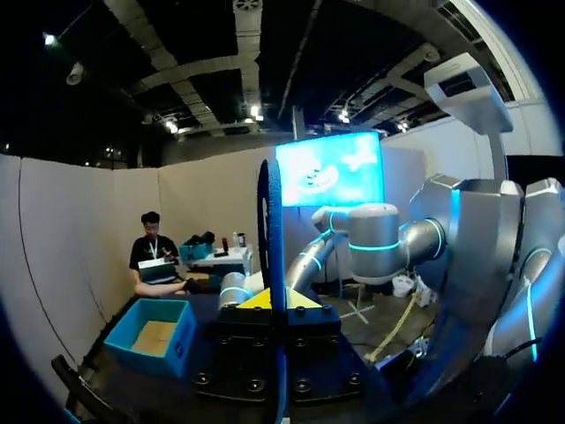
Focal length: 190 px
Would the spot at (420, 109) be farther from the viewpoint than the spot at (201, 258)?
yes
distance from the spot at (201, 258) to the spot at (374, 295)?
Best guess: 2.13 meters.
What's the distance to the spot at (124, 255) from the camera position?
Close to 1.86 meters.
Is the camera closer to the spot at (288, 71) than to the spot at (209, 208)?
no
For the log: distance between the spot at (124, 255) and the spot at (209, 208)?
About 1.45 meters, straight-line.
